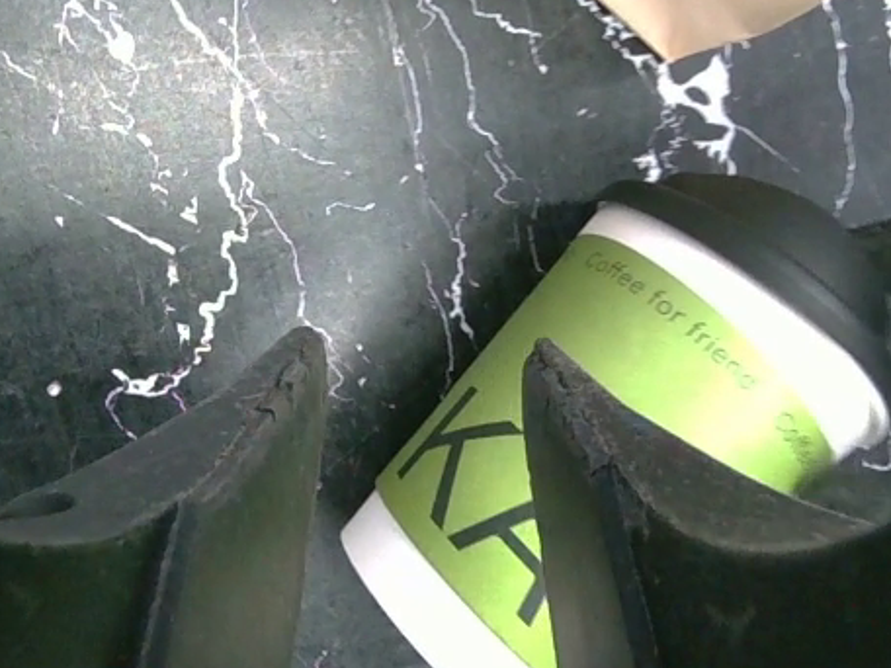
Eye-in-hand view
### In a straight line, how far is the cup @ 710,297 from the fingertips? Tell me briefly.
Straight-line range from the fingertips to the cup @ 710,297: 7.0 cm.

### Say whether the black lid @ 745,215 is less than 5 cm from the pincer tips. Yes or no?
No

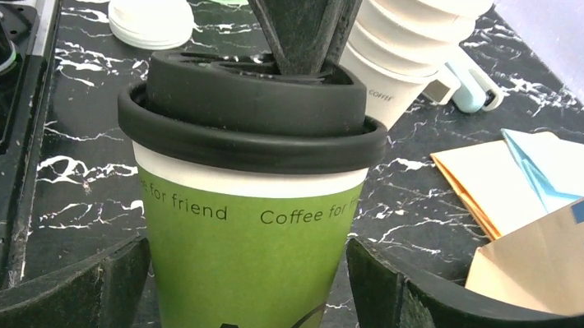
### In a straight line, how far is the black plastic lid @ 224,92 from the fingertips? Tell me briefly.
Straight-line range from the fingertips to the black plastic lid @ 224,92: 7.6 cm.

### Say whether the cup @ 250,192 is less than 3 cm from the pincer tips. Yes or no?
No

